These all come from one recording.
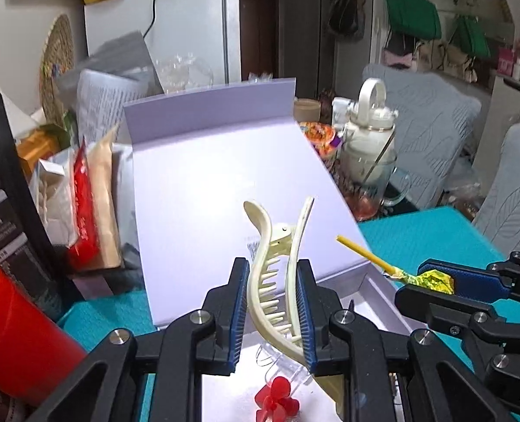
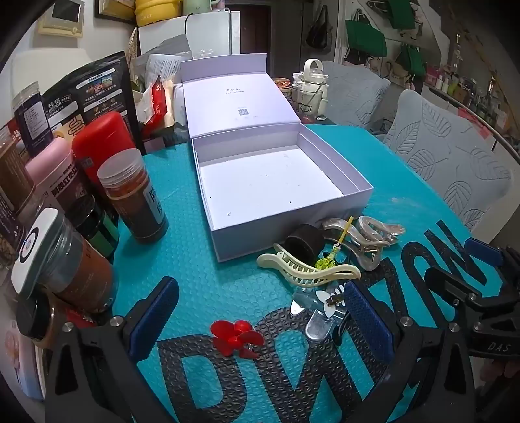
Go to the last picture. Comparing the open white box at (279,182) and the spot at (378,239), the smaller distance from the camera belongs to the spot at (378,239).
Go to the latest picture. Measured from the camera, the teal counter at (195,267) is 0.226 metres away.
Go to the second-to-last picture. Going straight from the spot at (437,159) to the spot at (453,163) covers 0.044 metres.
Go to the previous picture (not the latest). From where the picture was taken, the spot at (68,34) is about 0.358 metres away.
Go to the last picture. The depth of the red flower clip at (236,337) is 0.152 metres.
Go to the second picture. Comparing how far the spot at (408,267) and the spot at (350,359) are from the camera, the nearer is the spot at (350,359).
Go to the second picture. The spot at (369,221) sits 0.230 metres from the camera.
